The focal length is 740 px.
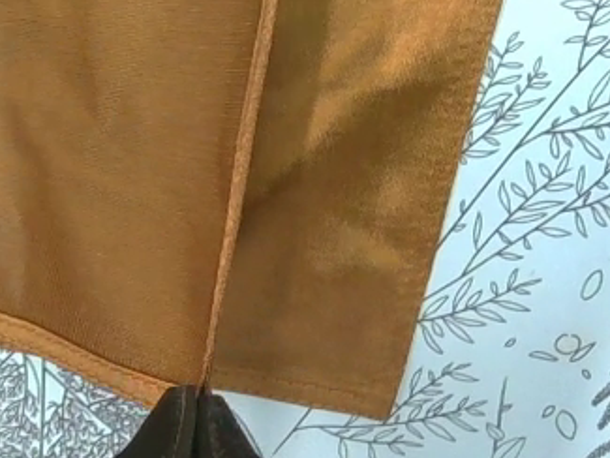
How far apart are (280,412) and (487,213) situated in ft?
0.256

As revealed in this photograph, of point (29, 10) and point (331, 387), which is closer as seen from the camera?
point (29, 10)

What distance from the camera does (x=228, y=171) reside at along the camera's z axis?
0.188 meters

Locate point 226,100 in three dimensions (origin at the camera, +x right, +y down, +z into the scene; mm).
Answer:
(-20, -31, 183)

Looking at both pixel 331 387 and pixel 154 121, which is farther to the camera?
pixel 331 387

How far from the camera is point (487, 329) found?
198mm

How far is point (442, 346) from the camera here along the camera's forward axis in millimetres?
200

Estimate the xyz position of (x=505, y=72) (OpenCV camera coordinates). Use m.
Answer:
(0.045, -0.035, 0.182)

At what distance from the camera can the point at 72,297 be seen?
199mm

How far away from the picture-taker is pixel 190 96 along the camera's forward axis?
0.600 feet

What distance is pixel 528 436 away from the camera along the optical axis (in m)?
0.205

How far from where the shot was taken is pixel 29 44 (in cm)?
18.5

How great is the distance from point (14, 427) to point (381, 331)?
0.118m

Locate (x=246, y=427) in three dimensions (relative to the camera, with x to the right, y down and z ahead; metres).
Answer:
(-0.017, 0.058, 0.211)

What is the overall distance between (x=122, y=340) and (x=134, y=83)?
0.069 metres

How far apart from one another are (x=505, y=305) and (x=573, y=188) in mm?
32

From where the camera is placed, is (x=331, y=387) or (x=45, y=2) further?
(x=331, y=387)

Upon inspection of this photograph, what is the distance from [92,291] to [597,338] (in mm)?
133

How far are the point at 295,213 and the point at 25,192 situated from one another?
0.240ft

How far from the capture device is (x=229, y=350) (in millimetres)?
203

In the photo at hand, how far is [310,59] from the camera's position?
7.18 inches
